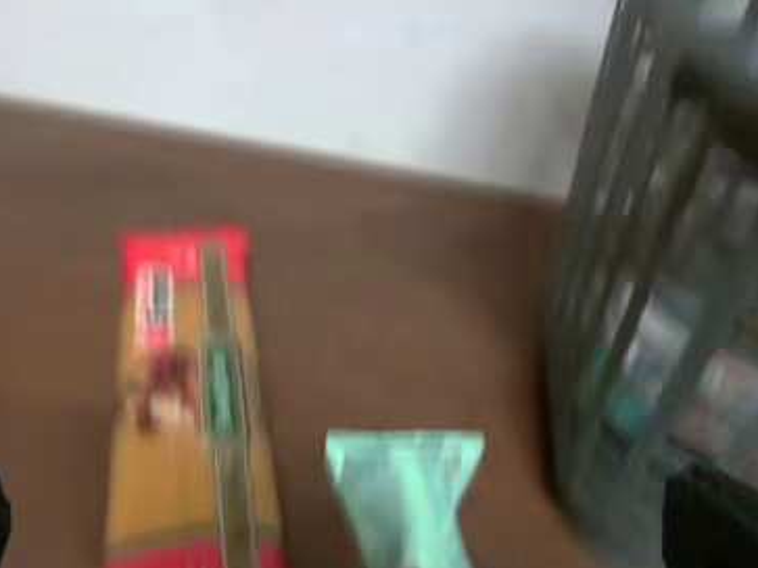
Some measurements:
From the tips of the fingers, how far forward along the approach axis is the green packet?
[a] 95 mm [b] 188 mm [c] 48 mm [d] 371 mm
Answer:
b
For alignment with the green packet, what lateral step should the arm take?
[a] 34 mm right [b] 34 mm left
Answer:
a
